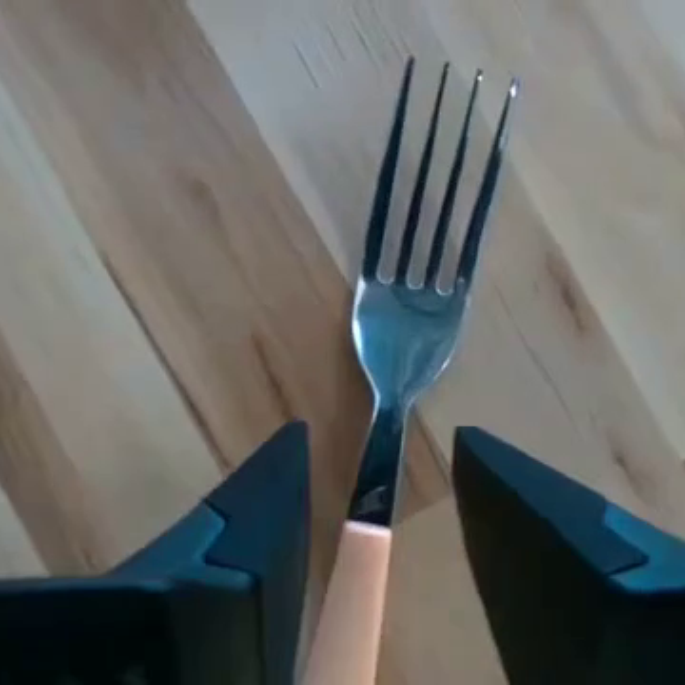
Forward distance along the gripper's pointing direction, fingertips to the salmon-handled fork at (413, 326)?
About 2.7 cm.
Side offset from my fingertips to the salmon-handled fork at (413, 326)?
Right by 0.5 cm.
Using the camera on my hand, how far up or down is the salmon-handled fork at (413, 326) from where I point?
Up by 1.4 cm.
